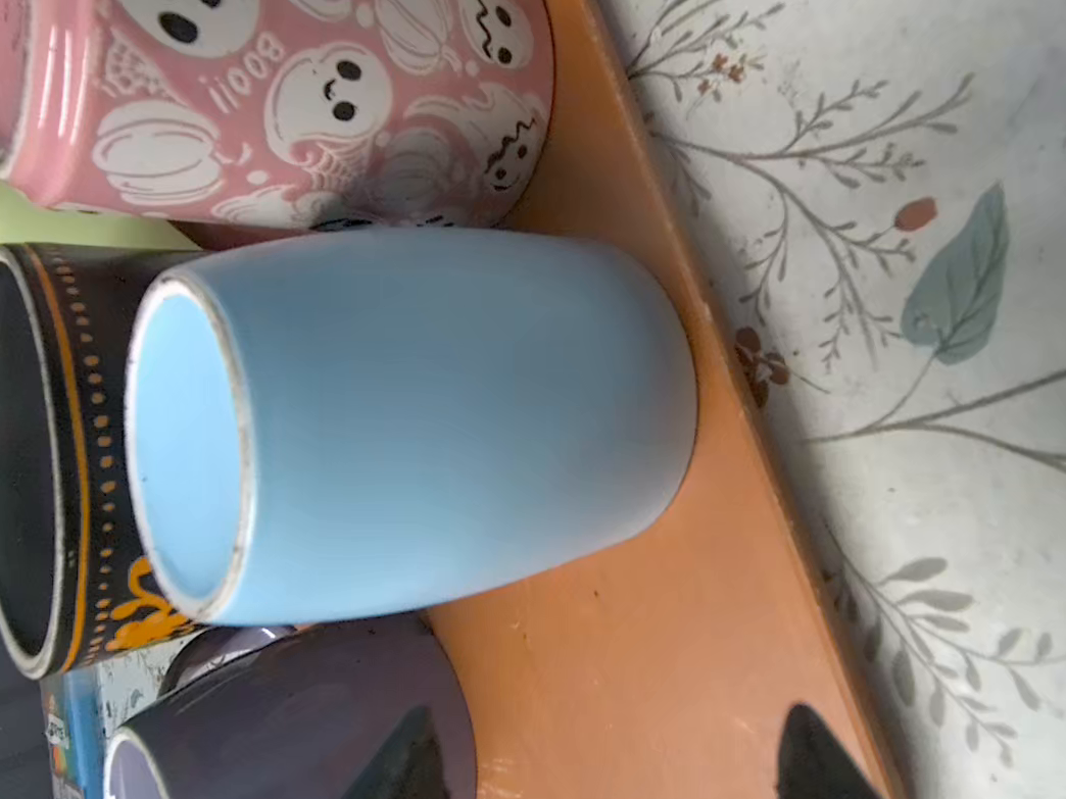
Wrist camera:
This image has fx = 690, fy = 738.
Q: If the picture were flipped upside down, would the light blue mug at [410, 405] be below the pink mug at [247, 48]?
A: no
Q: From the camera's view, which of the two is not the rightmost: the pink mug at [247, 48] or the light blue mug at [410, 405]?
A: the pink mug
